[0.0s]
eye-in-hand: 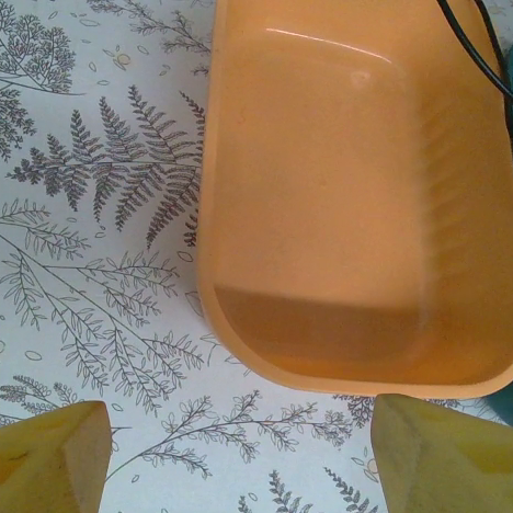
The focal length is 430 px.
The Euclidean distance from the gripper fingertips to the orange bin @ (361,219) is 19.4 centimeters.
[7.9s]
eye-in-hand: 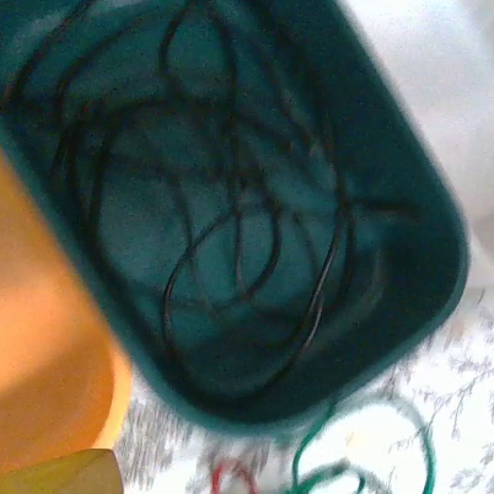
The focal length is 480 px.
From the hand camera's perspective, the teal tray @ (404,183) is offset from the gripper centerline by 1.6 centimeters up.
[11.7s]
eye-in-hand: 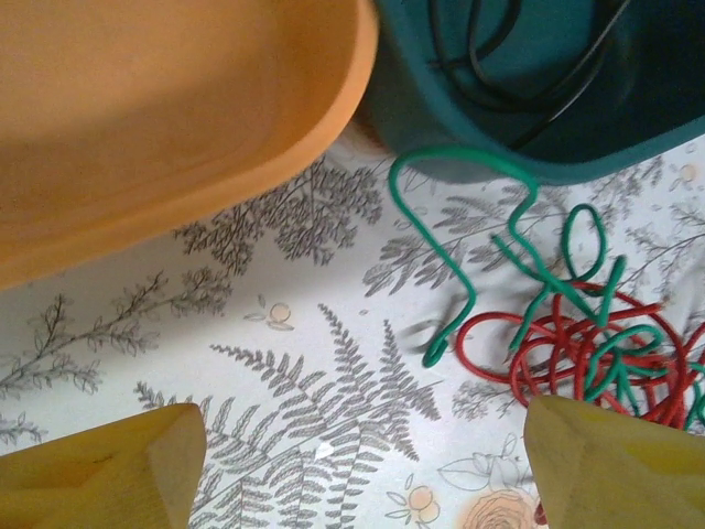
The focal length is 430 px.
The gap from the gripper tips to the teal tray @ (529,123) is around 15.5 centimeters.
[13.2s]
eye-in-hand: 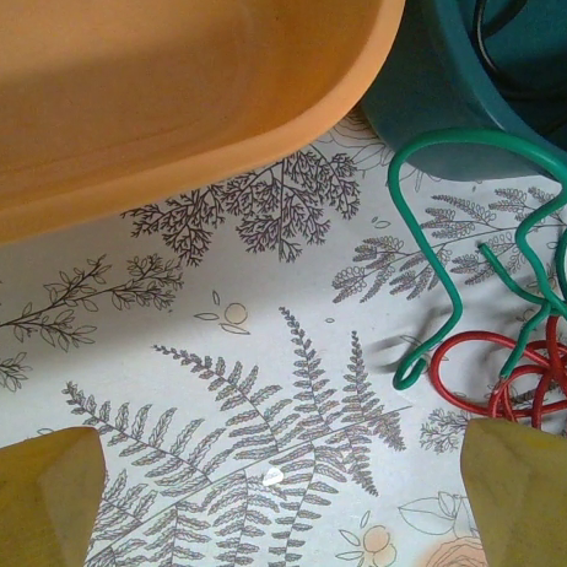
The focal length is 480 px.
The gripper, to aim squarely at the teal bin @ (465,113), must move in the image up.
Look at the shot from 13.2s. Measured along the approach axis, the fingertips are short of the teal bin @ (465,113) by 4.4 centimeters.
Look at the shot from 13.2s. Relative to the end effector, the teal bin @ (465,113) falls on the right.
